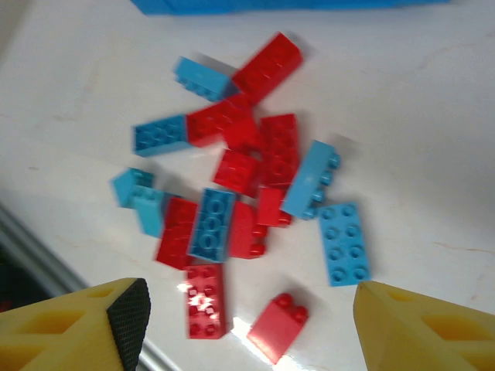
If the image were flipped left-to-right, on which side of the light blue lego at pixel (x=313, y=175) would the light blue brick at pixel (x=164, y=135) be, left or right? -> right
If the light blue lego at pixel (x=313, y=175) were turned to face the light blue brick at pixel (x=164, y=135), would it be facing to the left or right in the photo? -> left
